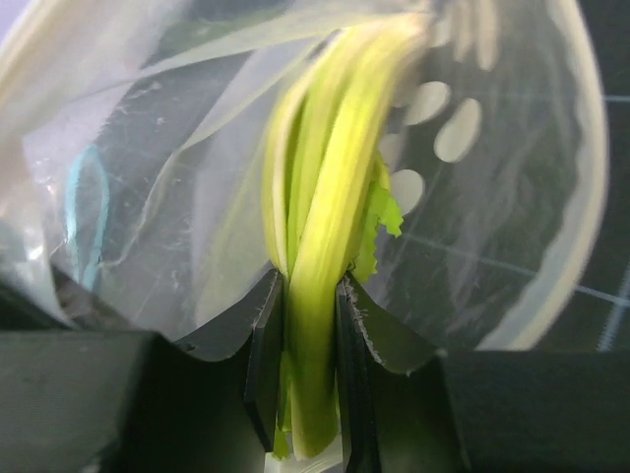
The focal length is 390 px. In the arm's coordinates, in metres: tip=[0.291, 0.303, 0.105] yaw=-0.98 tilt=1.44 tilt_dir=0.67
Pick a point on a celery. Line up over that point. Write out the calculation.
Celery: at (327, 199)
Spot straight below the gripper: (309, 282)
Error right in the picture ~ 0.024 m
Error up in the picture ~ 0.011 m
Picture right, in the arm's axes = (cos(yaw), sin(yaw)) = (cos(-0.98), sin(-0.98)) = (0.557, -0.830)
Picture up, in the arm's axes = (-sin(yaw), cos(yaw)) = (0.830, 0.557)
Move = error right * picture right + error up * picture up = 0.024 * (0.557, -0.830) + 0.011 * (0.830, 0.557) = (0.022, -0.014) m
New position = tip + move = (0.291, 0.303) + (0.022, -0.014) = (0.313, 0.289) m
Distance to move = sqrt(0.022**2 + (-0.014)**2) = 0.026 m
Lined up before moving (within 0.02 m)? 0.026 >= 0.02, so no
